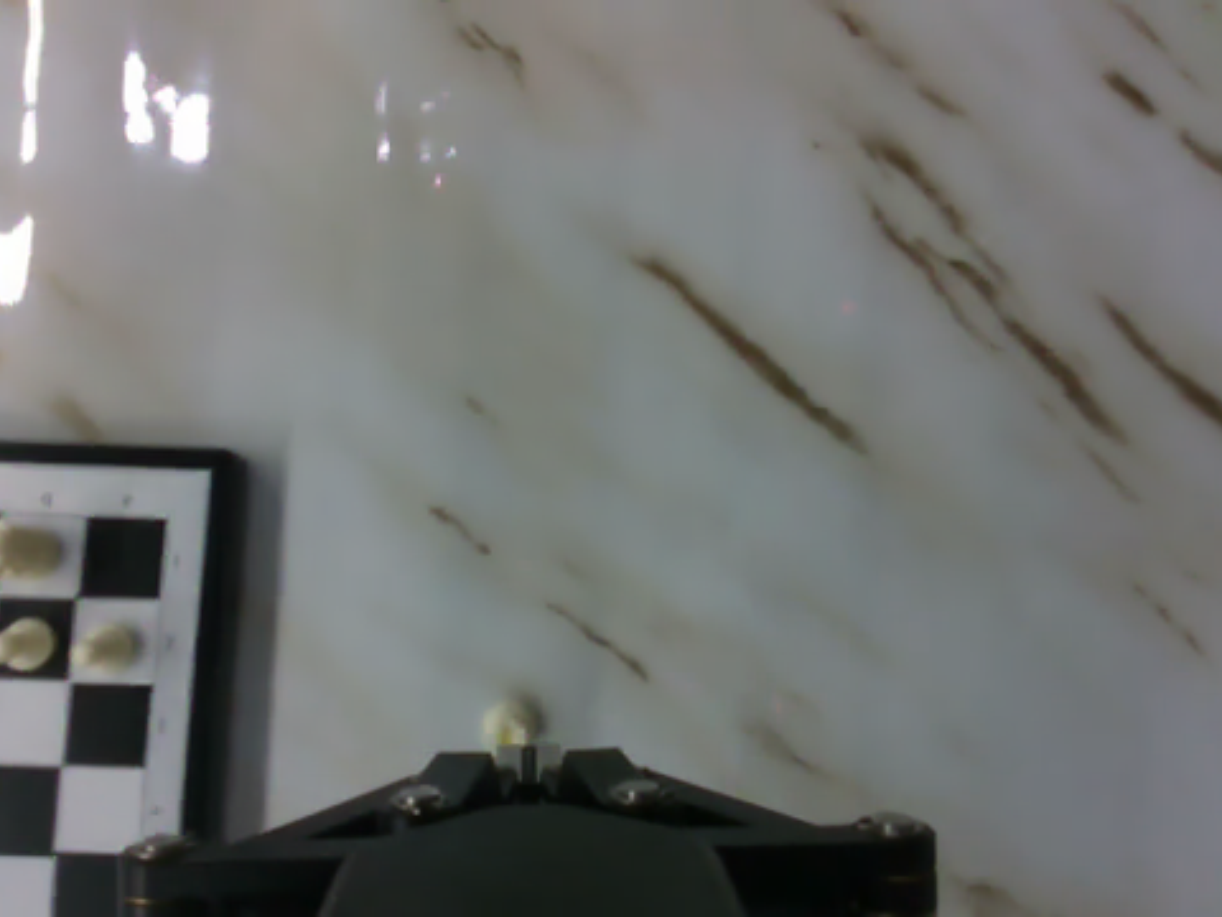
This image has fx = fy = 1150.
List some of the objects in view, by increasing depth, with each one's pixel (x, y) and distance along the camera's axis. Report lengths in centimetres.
- white chess piece: [108, 650], 31.2 cm
- white chess piece: [515, 719], 33.2 cm

